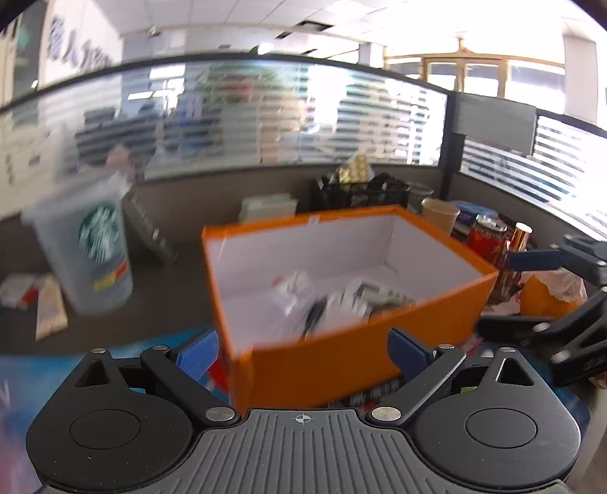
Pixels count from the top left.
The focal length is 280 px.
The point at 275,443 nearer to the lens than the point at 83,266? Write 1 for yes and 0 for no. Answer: 1
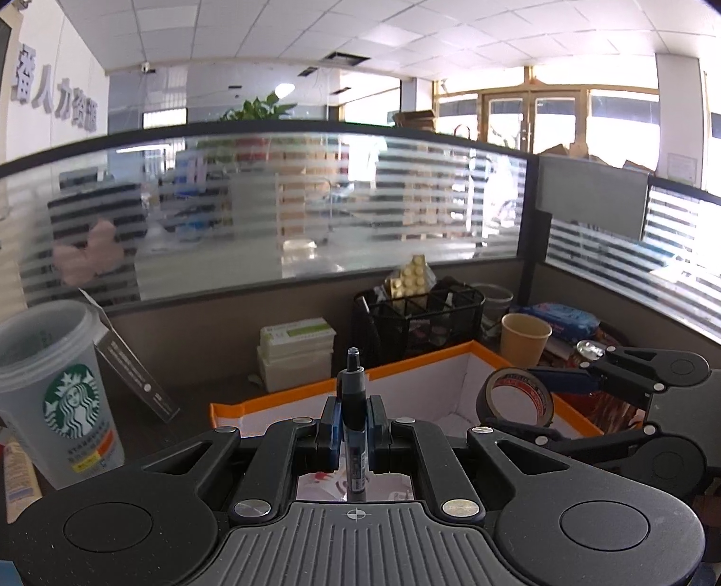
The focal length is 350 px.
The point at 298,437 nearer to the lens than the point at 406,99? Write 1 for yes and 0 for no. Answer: 1
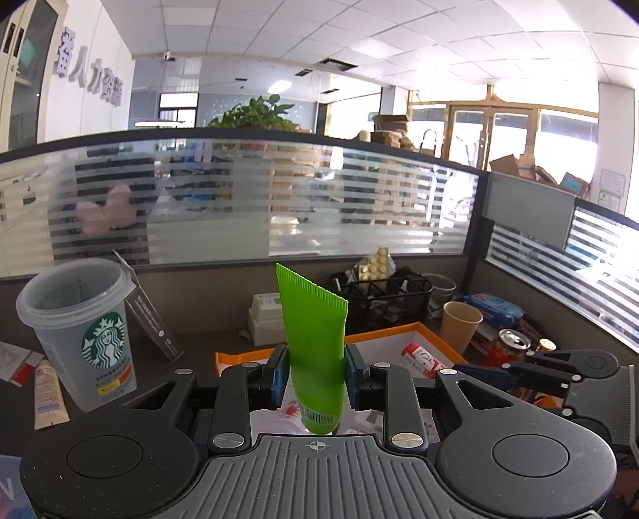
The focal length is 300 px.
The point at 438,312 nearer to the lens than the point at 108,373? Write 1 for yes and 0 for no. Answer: 0
